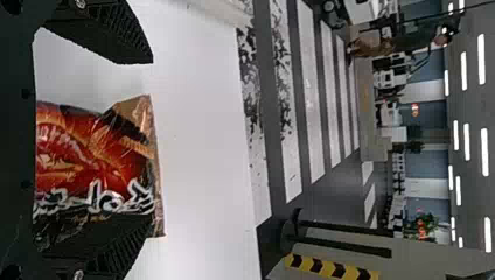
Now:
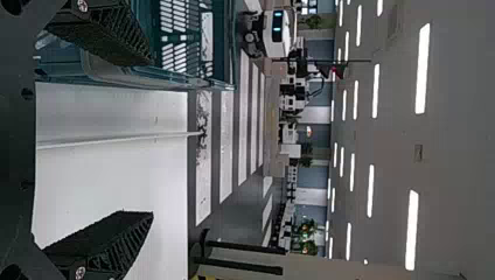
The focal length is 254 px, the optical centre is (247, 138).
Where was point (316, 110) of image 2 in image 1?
[424, 85]
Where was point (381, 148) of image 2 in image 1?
out of view
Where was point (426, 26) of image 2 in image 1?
out of view
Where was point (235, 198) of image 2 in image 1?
[329, 181]
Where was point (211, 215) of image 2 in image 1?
[303, 195]
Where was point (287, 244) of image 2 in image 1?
[399, 237]
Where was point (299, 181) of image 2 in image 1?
[408, 170]
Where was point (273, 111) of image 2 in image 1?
[367, 90]
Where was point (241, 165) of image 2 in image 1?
[333, 146]
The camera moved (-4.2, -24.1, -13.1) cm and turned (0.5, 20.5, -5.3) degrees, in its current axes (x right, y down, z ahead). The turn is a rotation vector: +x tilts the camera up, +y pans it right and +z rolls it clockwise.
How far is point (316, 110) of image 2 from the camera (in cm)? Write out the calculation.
In image 1: (424, 85)
Lens distortion: small
With the camera's turn undone = (424, 85) rotated by (-0.5, -20.5, 5.3) degrees = (315, 106)
Disparity in y = 106 - 110 = -4 px, too small to triangulate
Depth ≈ 1357.1 cm
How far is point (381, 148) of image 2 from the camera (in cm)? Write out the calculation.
In image 1: out of view, so can't triangulate
Depth ≈ 547.7 cm
